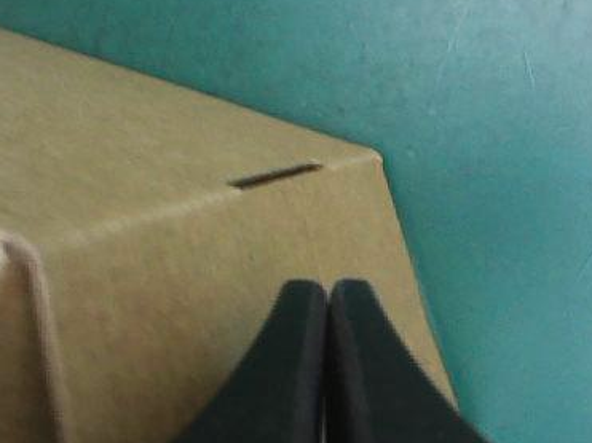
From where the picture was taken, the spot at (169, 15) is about 27.7 cm away.
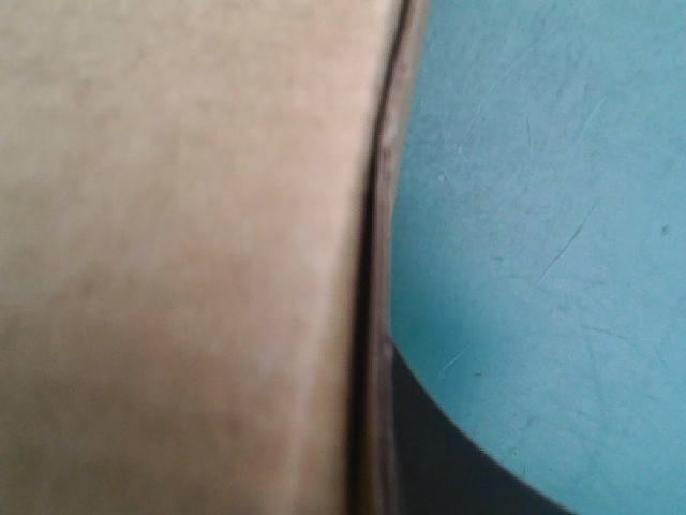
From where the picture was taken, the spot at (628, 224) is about 24.3 cm away.
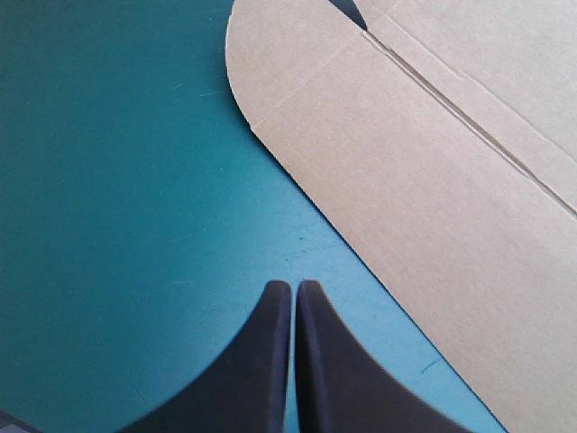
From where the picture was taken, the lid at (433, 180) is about 27.4 cm away.
